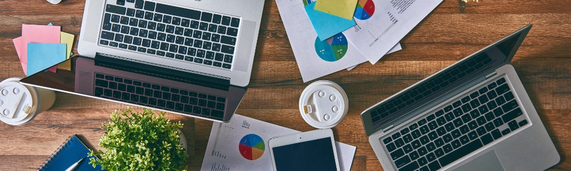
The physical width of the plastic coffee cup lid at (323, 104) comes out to 0.09 metres.
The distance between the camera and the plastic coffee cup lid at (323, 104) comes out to 0.63 metres.
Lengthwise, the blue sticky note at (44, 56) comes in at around 0.08 metres.
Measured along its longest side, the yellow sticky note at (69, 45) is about 0.07 metres.
